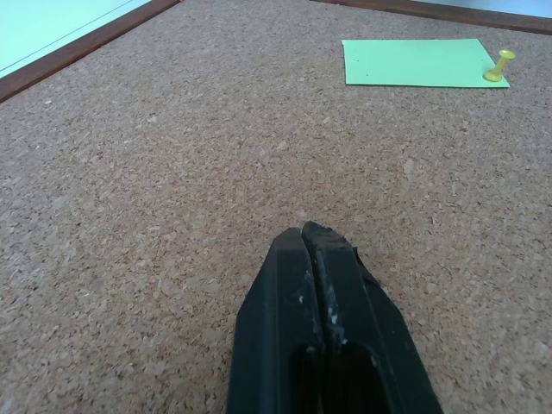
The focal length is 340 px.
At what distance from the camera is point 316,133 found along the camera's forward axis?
142 mm

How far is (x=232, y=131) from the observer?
14.5 cm

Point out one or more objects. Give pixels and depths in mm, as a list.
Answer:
- yellow pushpin (498, 66): 159 mm

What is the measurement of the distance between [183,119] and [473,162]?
0.399 feet

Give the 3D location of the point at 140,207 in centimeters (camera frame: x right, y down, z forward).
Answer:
(-4.8, -0.1, 11.9)

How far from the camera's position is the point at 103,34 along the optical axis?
21.2 centimetres

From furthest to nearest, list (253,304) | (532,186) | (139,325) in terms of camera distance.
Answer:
1. (532,186)
2. (139,325)
3. (253,304)

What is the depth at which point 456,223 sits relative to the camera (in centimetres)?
11.0

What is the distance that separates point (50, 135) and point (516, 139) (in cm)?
19.9

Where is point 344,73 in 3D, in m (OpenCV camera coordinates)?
(0.035, -0.070, 0.172)

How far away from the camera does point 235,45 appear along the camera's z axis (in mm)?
197

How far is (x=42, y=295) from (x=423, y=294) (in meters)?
0.111

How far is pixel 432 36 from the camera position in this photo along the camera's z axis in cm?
19.6

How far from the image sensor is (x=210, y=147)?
0.138 m

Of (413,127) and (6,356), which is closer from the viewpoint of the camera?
(6,356)

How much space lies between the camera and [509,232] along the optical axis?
0.107 metres

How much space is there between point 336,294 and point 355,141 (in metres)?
0.087

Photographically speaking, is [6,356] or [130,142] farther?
[130,142]
